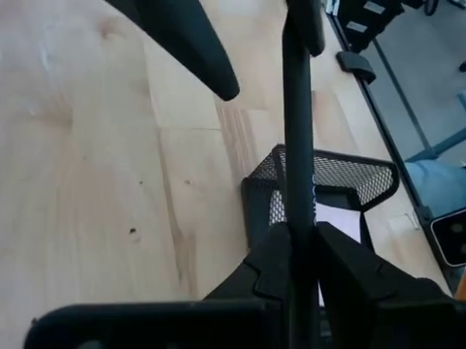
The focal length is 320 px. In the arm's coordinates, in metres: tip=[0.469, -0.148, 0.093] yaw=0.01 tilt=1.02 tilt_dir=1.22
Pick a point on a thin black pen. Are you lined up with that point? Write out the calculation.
Thin black pen: pixel (298, 145)
Where the gripper would land if it went straight down: (301, 232)
Error right in the image: about -0.011 m
Error up in the image: about 0.021 m
Image right, in the arm's axes = (cos(yaw), sin(yaw)) = (cos(0.01), sin(0.01)) = (1.000, 0.010)
Image up, in the arm's axes = (-sin(yaw), cos(yaw)) = (-0.010, 1.000)
Move = error right * image right + error up * image up = -0.011 * (1.000, 0.010) + 0.021 * (-0.010, 1.000) = (-0.011, 0.021) m
Goal = tip + move = (0.469, -0.148) + (-0.011, 0.021) = (0.458, -0.127) m
Length of the move = sqrt((-0.011)^2 + 0.021^2) = 0.024 m
Lined up (within 0.02 m)? 0.024 >= 0.02, so no
